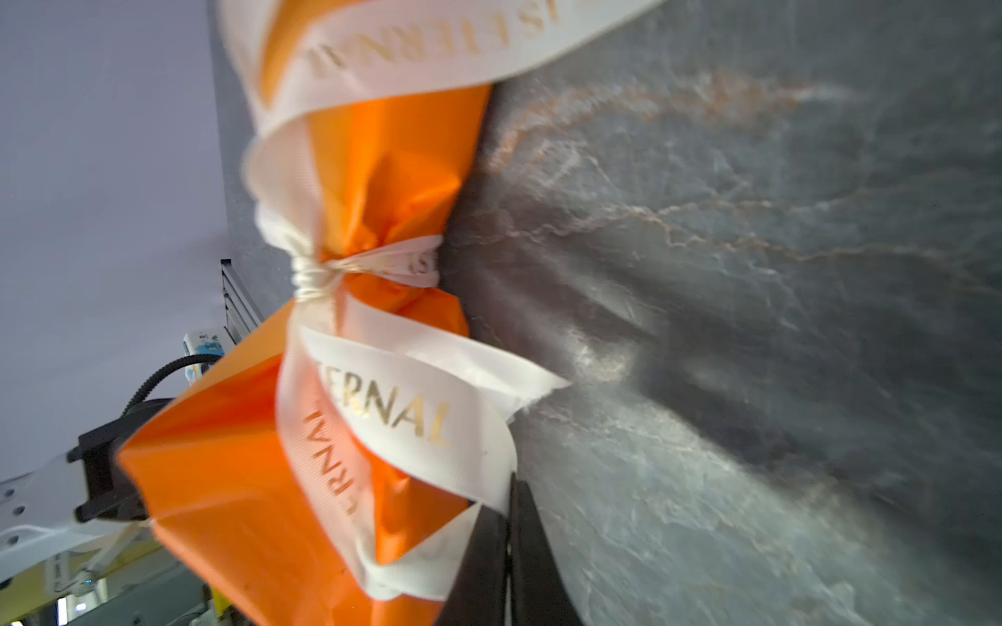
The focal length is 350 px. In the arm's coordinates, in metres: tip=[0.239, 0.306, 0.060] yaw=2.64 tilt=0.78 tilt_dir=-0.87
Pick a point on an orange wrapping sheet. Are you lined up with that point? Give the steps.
Orange wrapping sheet: pixel (231, 514)
Spot straight below the gripper: (596, 422)
Offset right in the image ≈ -0.101 m
Offset up in the image ≈ -0.034 m
Image right, in the arm's axes = (cos(yaw), sin(yaw)) = (cos(2.64), sin(2.64)) = (-0.877, 0.481)
Image up, in the arm's axes = (-sin(yaw), cos(yaw)) = (-0.481, -0.877)
Move = offset right * image right + offset up * image up = -0.101 * (-0.877, 0.481) + (-0.034) * (-0.481, -0.877) = (0.105, -0.019) m
New position = tip + move = (0.239, 0.306) + (0.105, -0.019) = (0.344, 0.287) m
Distance to move = sqrt(0.105^2 + (-0.019)^2) = 0.107 m
Lined up (within 0.02 m)? 0.107 >= 0.02, so no
